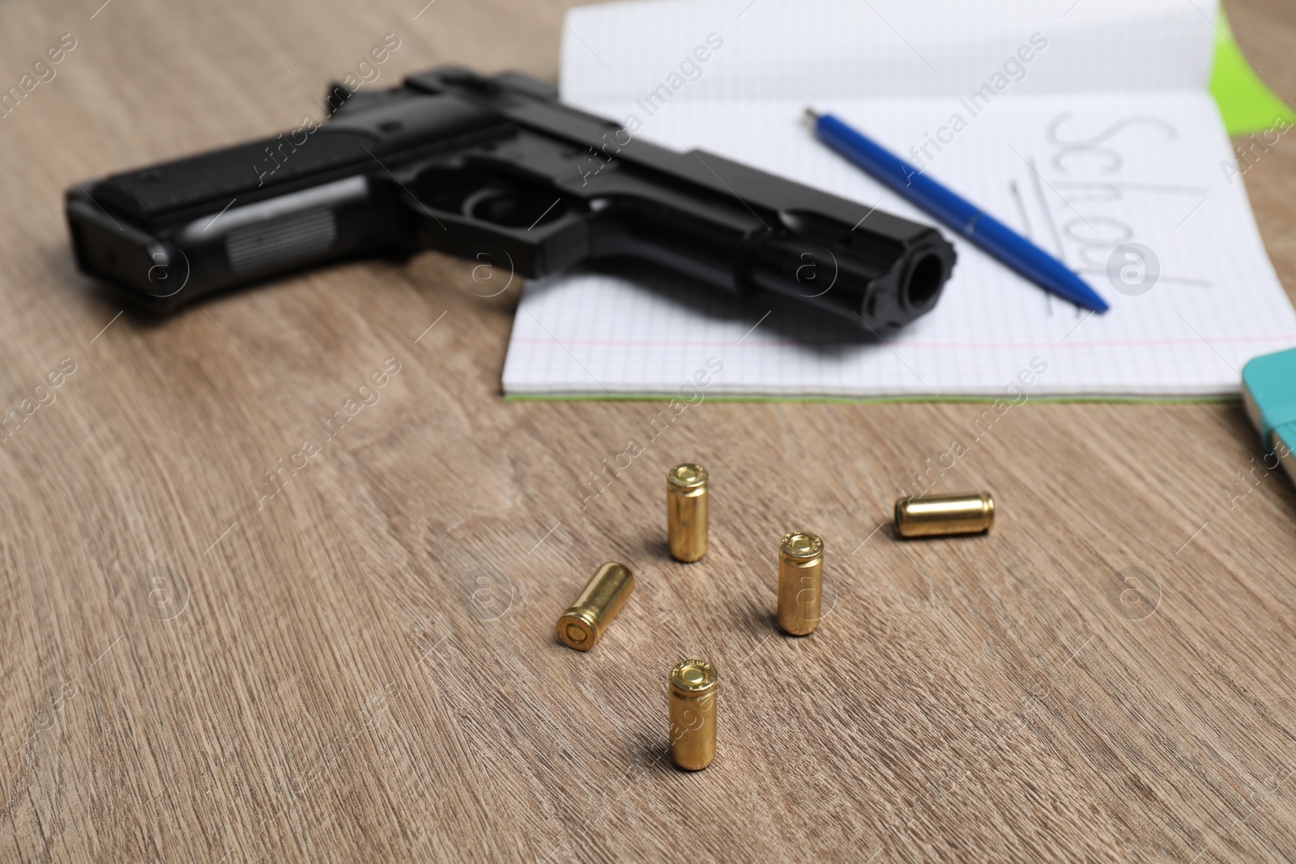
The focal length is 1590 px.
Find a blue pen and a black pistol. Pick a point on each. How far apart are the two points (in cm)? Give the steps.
Blue pen: at (957, 214), depth ≈ 47.0 cm
Black pistol: at (489, 203), depth ≈ 47.3 cm
Difference across the image ≈ 13.8 cm
Depth difference = 47.3 − 47.0 = 0.3 cm
Straight-line distance = √(difference across the image² + depth difference²) = √(13.8² + 0.3²) = 13.8 cm
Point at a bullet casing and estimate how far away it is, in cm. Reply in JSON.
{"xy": [692, 714], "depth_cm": 32.2}
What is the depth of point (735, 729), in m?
0.33
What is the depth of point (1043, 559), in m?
0.37
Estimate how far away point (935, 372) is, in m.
0.42
